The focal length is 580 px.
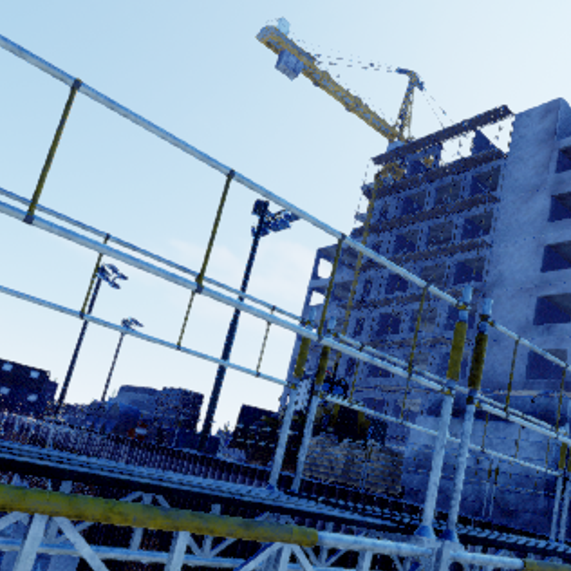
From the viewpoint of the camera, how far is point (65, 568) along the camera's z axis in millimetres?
16972

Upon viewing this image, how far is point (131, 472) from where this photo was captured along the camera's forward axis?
2.60 m

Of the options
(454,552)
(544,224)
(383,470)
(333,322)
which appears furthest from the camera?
(544,224)

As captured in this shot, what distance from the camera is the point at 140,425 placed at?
28.6 m

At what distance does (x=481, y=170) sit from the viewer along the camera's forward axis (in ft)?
162

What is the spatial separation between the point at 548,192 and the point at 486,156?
7091mm

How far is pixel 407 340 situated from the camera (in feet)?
153

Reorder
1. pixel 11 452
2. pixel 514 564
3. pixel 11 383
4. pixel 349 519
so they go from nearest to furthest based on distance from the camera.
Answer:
pixel 11 452 → pixel 349 519 → pixel 514 564 → pixel 11 383

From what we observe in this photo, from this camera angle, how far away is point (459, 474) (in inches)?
120

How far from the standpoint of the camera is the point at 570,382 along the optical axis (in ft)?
116

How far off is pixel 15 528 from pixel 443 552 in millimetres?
22412

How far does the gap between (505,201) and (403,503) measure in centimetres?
3778

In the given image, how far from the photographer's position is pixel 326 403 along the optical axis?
69.2ft

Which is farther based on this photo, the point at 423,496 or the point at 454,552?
the point at 423,496

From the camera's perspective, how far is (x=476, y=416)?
13915mm

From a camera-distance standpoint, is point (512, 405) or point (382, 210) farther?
point (382, 210)

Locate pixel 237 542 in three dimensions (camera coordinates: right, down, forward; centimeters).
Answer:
(-149, 826, 1785)

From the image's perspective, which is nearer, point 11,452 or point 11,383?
point 11,452

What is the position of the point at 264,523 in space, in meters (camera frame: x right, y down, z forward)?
(-0.08, 0.99, 2.32)

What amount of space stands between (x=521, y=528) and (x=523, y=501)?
0.74m

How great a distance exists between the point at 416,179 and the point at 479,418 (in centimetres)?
4323

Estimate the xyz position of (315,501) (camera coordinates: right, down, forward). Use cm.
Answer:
(20, 141, 360)

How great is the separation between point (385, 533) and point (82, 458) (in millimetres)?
1637
